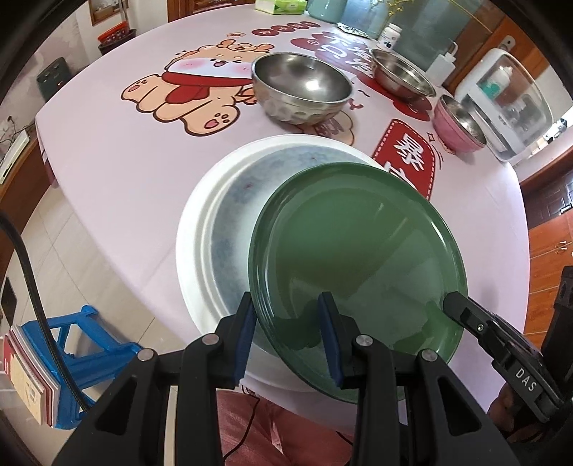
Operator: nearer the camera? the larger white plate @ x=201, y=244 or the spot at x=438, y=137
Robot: The larger white plate @ x=201, y=244
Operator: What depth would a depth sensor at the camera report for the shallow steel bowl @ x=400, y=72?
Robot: ~31.0 cm
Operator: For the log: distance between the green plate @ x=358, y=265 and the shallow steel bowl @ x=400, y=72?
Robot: ~45.3 cm
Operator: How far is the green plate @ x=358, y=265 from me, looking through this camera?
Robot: ~14.9 cm
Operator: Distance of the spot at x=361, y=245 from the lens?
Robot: ~15.4 cm
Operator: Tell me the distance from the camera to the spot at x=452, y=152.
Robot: ~29.9 cm
